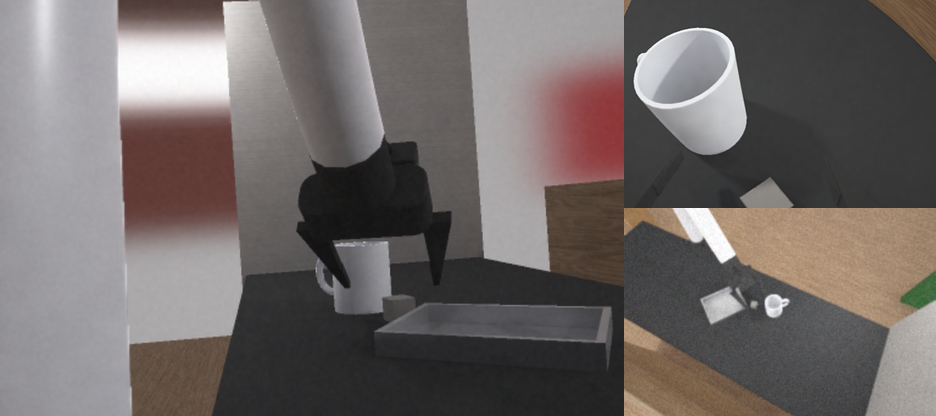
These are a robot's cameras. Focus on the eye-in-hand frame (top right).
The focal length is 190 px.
In the end effector's frame, what displacement reaches the mug? 68 millimetres to the left; 45 millimetres up; 62 millimetres forward.
